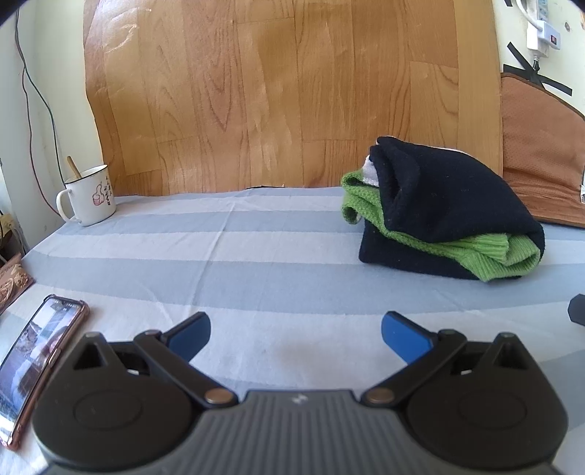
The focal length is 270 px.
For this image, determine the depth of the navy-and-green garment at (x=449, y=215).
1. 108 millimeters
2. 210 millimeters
2

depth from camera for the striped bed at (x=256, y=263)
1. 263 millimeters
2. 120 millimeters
1

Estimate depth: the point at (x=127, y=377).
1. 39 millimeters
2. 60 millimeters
2

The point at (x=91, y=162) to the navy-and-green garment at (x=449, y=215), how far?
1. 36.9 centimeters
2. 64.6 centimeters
2

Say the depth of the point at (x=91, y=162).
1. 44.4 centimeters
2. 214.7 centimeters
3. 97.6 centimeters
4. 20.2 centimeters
1

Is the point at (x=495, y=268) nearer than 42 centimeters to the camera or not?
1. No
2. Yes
2

